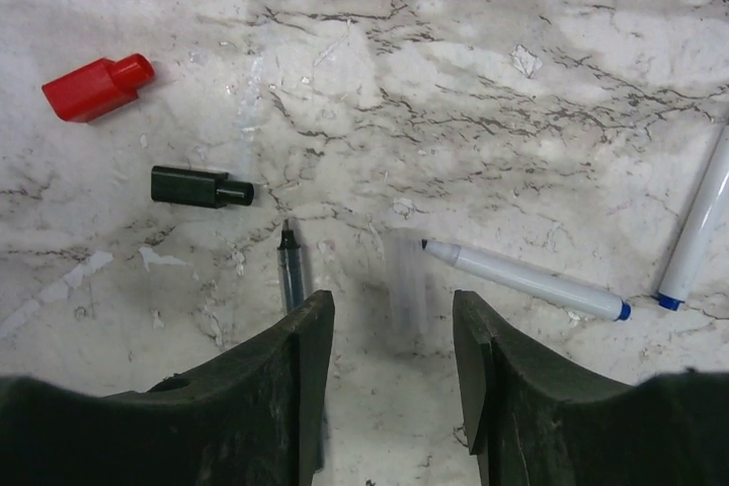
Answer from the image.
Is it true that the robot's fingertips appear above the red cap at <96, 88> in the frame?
No
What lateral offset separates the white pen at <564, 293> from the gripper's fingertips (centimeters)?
6.5 cm right
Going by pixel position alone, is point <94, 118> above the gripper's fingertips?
Yes
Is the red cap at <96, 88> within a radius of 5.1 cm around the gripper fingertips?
No
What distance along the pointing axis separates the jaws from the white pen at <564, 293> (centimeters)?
1.2 cm
